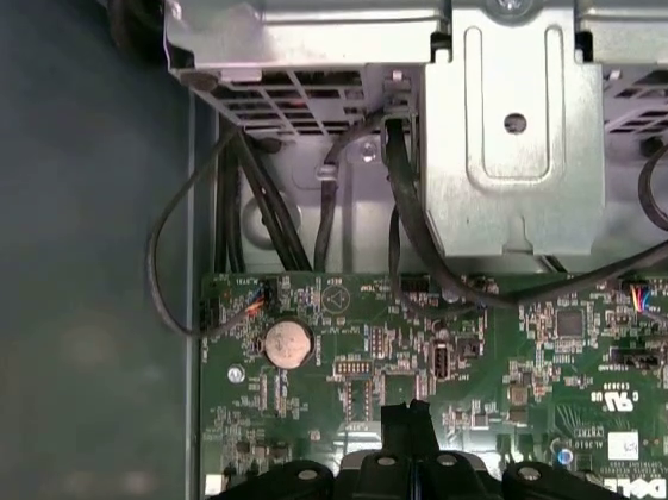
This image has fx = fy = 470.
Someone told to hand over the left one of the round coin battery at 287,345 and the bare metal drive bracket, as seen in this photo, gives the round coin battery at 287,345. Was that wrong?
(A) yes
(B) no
B

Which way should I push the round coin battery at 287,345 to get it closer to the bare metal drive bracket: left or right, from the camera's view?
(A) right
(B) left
A

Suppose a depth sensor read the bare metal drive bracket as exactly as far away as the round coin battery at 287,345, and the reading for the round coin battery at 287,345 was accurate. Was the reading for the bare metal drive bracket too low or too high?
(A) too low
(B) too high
B

